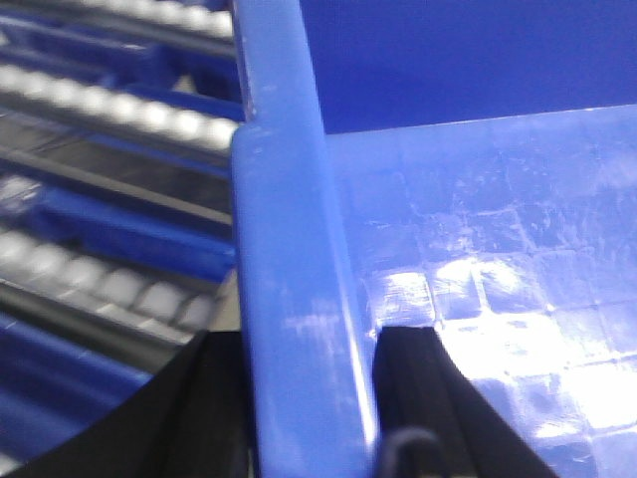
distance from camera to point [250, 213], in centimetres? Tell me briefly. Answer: Measured from the camera, point [250, 213] is 10.6 centimetres away.
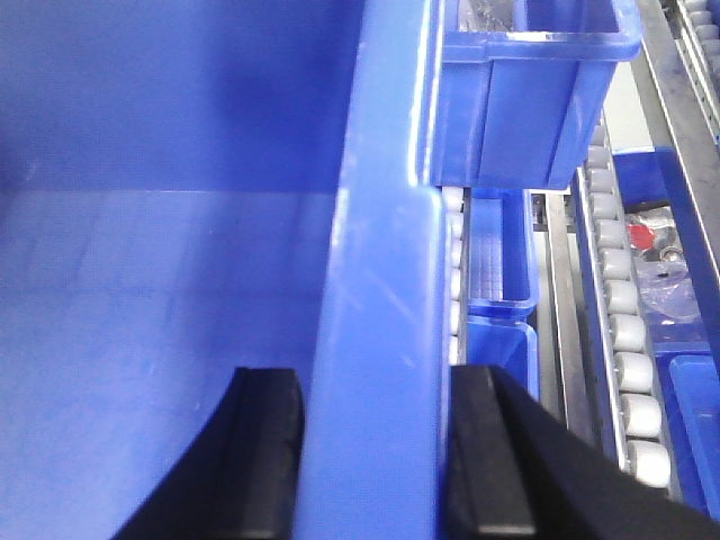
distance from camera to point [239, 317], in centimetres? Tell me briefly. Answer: Measured from the camera, point [239, 317] is 28.2 centimetres away.
